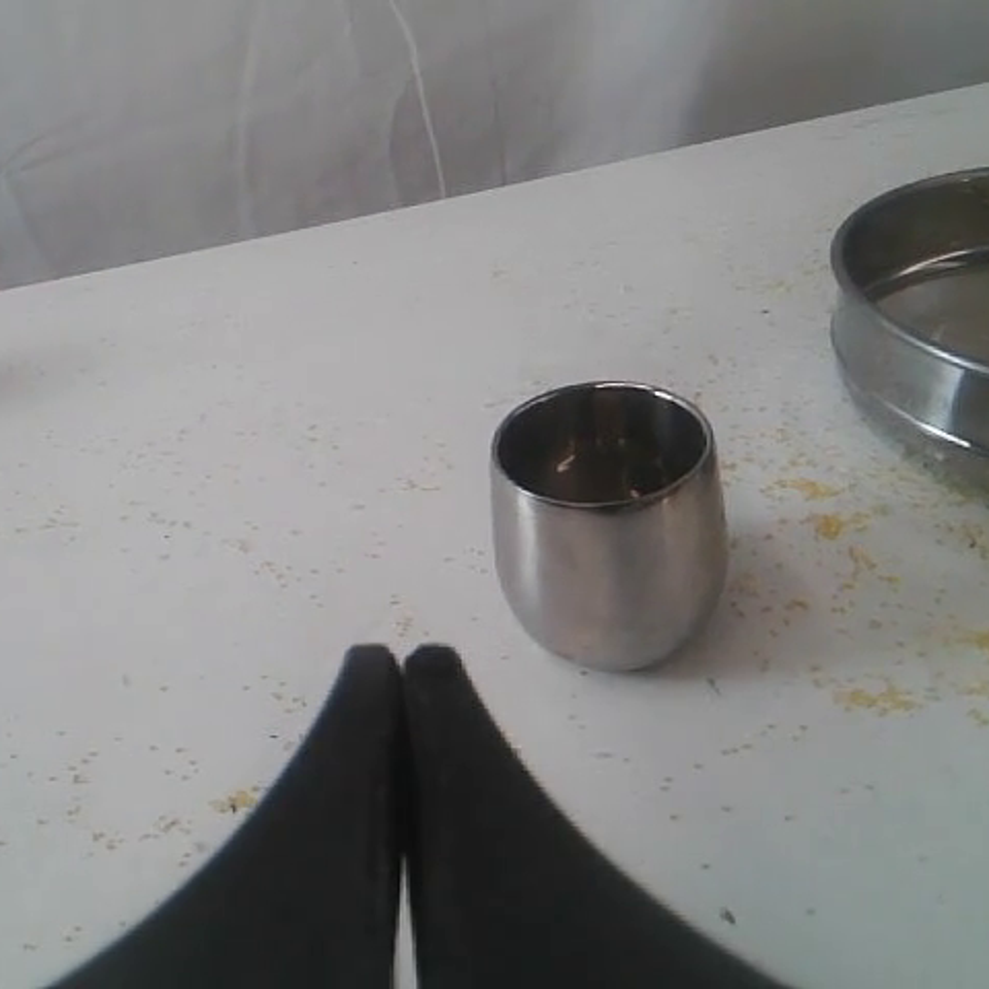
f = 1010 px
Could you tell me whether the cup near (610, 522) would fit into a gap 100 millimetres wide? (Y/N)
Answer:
Y
